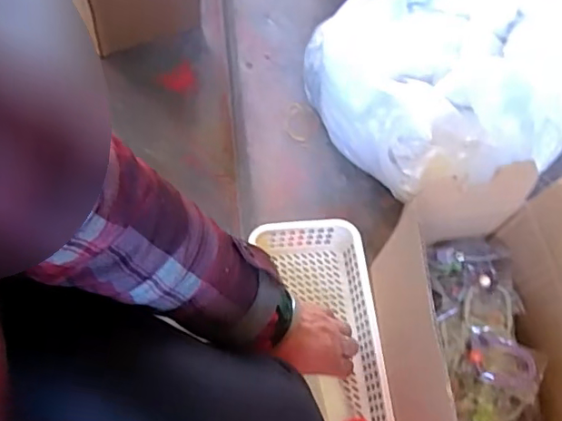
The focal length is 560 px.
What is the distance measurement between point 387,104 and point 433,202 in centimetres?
15.4

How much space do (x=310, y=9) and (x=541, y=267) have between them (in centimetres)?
50.2

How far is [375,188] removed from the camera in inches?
28.64

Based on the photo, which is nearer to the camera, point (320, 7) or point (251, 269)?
point (251, 269)

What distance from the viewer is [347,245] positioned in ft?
2.217

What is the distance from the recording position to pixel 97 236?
345 millimetres

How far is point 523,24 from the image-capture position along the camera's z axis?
677 millimetres

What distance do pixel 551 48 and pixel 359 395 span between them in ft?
1.435

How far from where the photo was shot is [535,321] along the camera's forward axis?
0.542 meters

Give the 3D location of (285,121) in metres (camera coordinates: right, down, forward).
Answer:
(0.004, -0.118, 0.772)

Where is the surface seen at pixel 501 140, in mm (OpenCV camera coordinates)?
(236, -73, 631)

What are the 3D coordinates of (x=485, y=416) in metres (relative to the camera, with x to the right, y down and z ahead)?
(0.187, 0.190, 0.506)

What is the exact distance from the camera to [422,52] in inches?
26.60

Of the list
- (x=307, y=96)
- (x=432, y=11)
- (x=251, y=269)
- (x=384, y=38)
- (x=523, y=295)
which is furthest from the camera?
(x=307, y=96)

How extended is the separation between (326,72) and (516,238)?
273mm

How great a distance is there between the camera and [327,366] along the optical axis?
0.539m

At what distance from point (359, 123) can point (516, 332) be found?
0.281 m

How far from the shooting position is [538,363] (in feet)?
1.773

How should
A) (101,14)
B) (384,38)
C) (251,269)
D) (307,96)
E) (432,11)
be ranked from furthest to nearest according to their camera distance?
(101,14) > (307,96) > (432,11) > (384,38) > (251,269)

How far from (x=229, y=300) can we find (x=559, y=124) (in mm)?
449

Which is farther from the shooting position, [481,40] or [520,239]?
[481,40]

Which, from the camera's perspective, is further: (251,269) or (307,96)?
(307,96)

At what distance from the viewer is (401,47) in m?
0.654
